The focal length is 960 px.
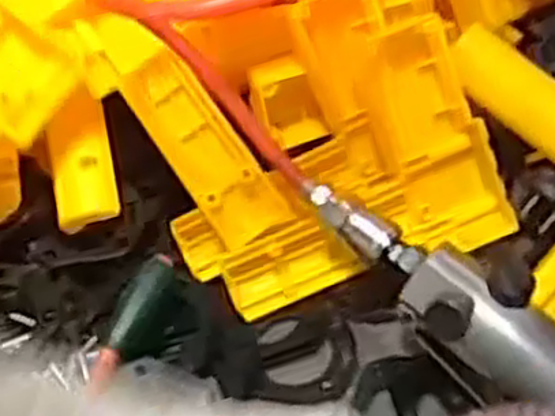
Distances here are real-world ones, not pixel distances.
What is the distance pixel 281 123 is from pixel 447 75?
0.10 m

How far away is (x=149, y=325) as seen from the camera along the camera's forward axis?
0.44m

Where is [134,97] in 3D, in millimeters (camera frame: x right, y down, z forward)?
(-68, -52, 447)

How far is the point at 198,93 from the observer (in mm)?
447

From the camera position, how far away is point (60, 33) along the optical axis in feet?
1.48

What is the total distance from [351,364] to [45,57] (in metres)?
0.20

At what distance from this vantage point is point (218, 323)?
1.453 ft

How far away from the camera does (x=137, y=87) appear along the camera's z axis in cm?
45.1

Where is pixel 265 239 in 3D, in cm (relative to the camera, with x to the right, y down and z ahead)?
(-0.6, 1.4, 45.6)

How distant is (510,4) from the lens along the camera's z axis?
538mm

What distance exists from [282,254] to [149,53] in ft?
0.38

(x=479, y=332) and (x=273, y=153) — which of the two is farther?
(x=273, y=153)

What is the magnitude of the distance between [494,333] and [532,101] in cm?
12.7

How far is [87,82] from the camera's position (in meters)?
0.45

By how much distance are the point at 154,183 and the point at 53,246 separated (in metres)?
0.06

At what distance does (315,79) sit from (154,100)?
0.08 metres

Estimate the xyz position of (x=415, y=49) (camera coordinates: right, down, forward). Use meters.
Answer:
(0.068, -0.078, 0.472)

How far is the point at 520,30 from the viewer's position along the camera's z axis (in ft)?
1.84

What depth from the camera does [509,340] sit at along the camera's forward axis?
40.6 centimetres
